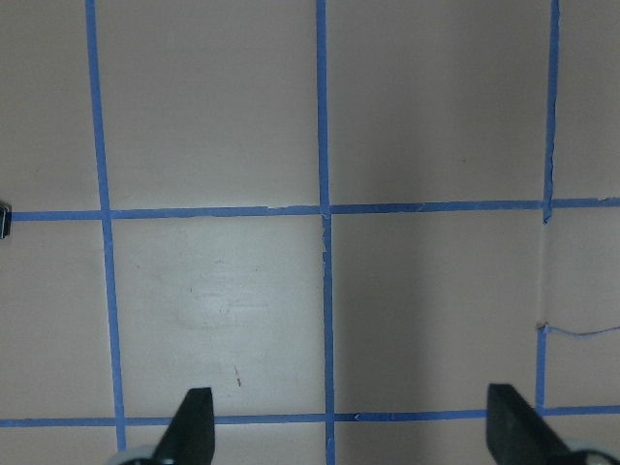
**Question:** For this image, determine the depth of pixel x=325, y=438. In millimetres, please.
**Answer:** Depth: 520 millimetres.

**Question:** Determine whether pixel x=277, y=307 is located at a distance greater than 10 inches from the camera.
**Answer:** Yes.

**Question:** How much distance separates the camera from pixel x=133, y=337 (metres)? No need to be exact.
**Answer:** About 0.51 metres from the camera.

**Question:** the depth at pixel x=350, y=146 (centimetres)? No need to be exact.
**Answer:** The camera is 48 centimetres from pixel x=350, y=146.

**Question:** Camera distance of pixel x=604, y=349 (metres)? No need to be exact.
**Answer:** I'd say 0.51 metres.

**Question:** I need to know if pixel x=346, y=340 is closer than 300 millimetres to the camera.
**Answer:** No.

